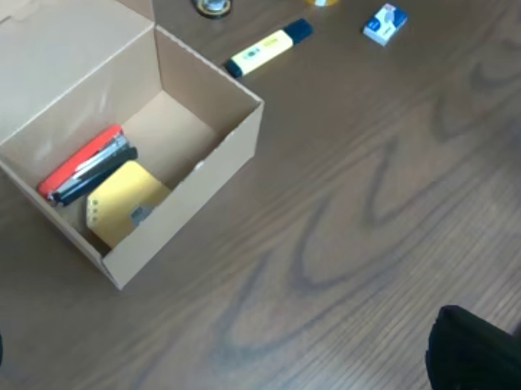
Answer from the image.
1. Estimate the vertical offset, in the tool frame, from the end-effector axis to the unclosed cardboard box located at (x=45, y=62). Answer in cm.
Shift 3.3 centimetres down.
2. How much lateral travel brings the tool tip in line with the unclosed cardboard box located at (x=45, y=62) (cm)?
Looks like 15.4 centimetres to the left.
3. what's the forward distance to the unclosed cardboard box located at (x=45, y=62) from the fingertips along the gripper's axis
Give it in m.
Looks like 0.359 metres.
